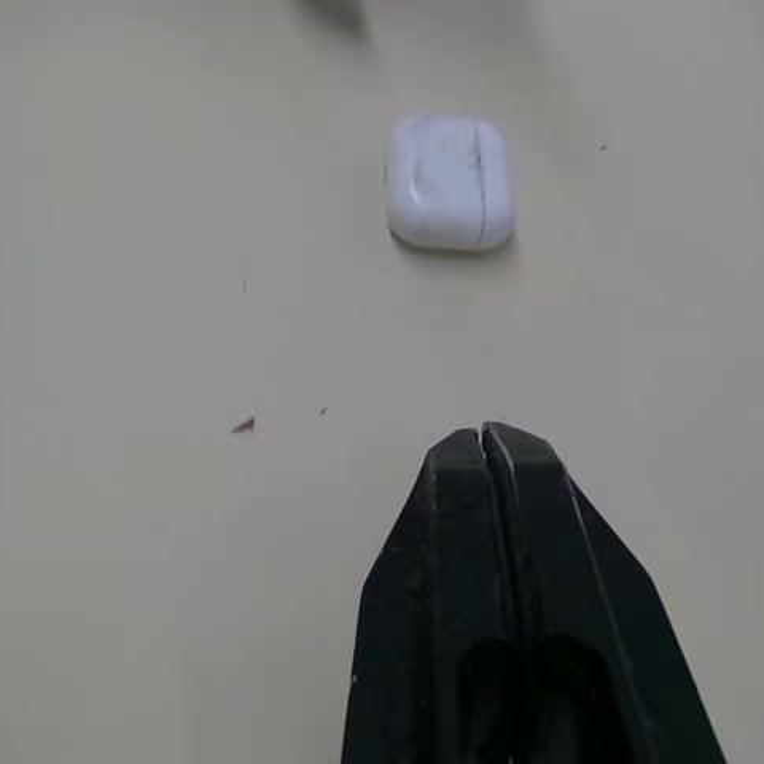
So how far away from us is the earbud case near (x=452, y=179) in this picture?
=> It's 21.0 centimetres away.
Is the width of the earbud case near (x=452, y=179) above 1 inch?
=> Yep
